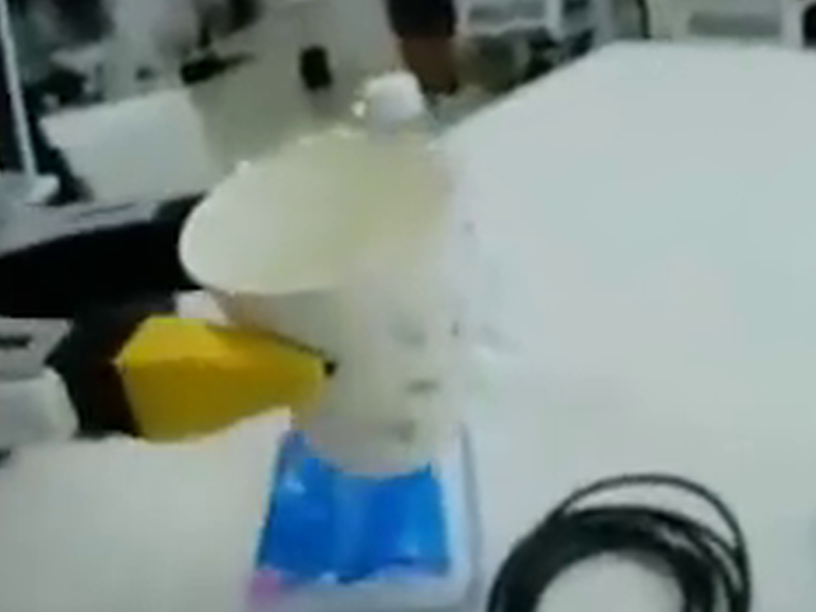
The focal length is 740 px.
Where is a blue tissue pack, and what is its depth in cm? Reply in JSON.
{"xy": [351, 543], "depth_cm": 31.6}
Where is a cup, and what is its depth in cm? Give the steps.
Pixel: (320, 246)
Endpoints: (227, 318), (457, 295)
Span in pixels = √((457 - 227)² + (318 - 295)²) = 231 px
Real span ≈ 5.5 cm
Distance = focal length · real span / span in pixels = 740 · 5.5 / 231 = 17.6 cm
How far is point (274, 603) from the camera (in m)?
0.32
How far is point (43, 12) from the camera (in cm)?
436.0
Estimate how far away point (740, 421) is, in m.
0.34
